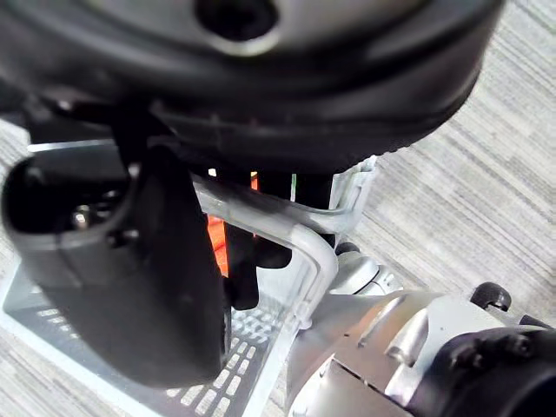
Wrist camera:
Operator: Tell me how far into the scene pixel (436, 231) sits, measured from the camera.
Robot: 55.1 centimetres
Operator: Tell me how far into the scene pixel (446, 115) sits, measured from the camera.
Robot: 6.2 centimetres
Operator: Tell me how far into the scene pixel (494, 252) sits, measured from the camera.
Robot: 54.4 centimetres
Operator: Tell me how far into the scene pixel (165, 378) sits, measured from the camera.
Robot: 7.9 centimetres
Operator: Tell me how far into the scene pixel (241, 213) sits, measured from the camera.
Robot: 9.4 centimetres
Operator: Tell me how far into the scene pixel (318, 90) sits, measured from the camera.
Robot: 4.8 centimetres
